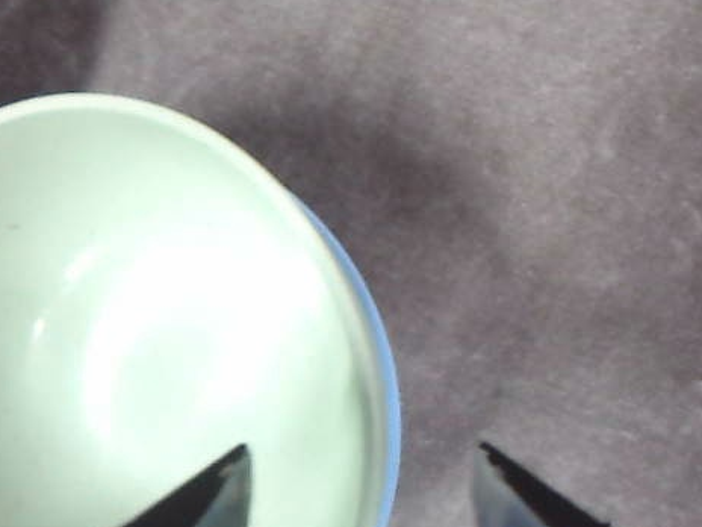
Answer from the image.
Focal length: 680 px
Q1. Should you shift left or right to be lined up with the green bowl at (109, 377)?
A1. left

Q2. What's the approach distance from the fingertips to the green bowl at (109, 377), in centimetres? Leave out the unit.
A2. 6.2

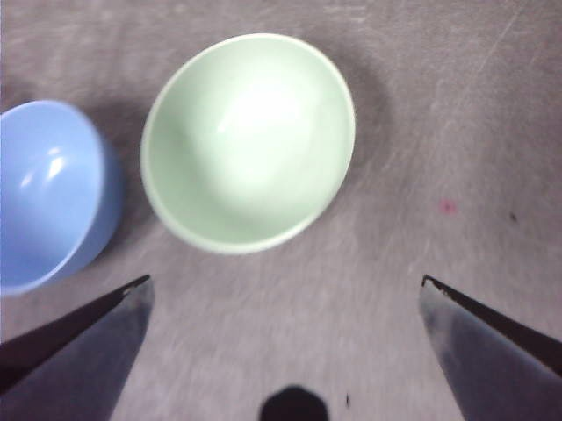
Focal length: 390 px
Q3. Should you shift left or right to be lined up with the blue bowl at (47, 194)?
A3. left

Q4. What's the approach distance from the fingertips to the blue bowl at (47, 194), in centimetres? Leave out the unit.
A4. 20.0

